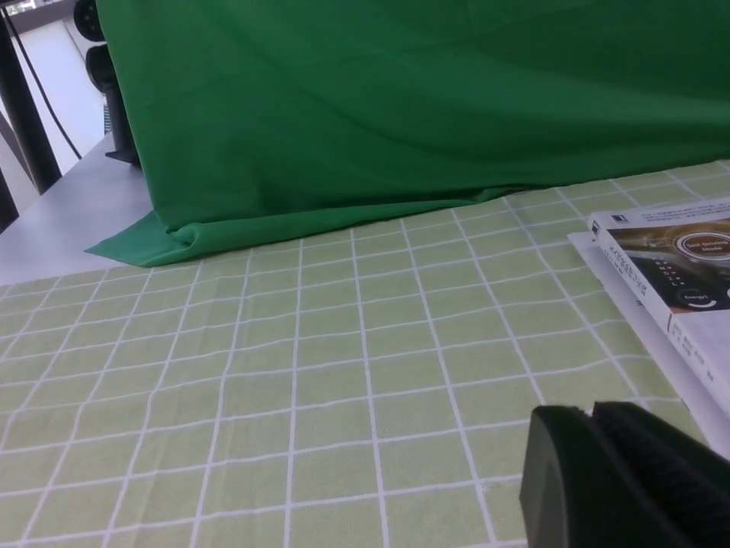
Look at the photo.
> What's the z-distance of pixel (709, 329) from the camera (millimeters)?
389 mm
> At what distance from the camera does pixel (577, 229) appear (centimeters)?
57.1 cm
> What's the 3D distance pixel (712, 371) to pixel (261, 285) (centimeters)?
35.5 cm
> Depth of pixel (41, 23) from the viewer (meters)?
2.222 m
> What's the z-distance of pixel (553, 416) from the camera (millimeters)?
111 mm
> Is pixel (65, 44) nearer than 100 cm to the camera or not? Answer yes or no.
no
